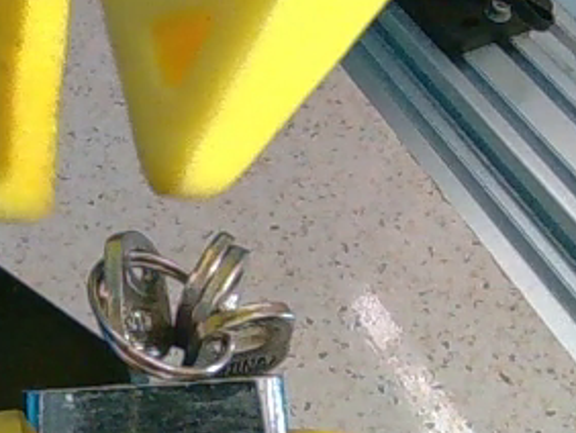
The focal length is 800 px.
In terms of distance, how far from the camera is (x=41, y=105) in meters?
0.087

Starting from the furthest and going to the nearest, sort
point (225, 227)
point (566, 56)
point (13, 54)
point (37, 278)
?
point (566, 56) > point (225, 227) > point (37, 278) > point (13, 54)

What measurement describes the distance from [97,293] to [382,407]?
24.0 cm

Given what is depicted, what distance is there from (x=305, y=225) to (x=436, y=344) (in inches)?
2.91

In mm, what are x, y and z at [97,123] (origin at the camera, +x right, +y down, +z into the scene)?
(-94, -46, 381)

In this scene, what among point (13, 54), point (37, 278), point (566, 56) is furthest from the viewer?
point (566, 56)

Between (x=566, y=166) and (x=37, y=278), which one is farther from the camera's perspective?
(x=566, y=166)

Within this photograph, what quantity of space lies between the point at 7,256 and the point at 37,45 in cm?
26.3

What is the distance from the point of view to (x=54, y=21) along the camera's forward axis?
9.4cm

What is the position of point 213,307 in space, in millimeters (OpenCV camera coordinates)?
(-9, 11, 95)

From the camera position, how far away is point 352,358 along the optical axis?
32.8cm

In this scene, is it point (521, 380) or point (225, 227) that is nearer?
point (521, 380)

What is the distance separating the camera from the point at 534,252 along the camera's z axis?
1.225ft

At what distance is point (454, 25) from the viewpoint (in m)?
0.436

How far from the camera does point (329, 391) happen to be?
0.318m

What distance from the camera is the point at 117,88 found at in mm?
395

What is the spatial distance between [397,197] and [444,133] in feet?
0.179

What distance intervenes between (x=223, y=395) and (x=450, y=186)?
1.037 feet

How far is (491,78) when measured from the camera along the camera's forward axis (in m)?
0.429

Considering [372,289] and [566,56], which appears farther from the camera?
[566,56]

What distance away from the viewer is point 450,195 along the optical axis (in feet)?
1.269

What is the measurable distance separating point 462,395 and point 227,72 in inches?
11.09

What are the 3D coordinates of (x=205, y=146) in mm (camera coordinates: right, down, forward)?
(-7, -6, 68)
